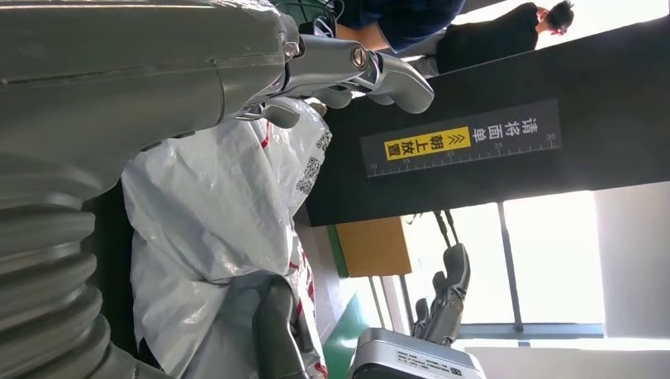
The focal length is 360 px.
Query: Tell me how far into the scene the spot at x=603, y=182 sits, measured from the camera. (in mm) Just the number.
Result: 317
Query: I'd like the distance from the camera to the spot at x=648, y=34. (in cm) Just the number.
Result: 28.6
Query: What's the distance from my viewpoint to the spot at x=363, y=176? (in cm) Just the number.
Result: 39.7
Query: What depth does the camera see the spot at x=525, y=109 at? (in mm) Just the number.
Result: 328
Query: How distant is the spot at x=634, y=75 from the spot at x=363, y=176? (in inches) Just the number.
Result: 10.1
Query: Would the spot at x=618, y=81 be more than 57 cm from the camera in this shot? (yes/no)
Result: No
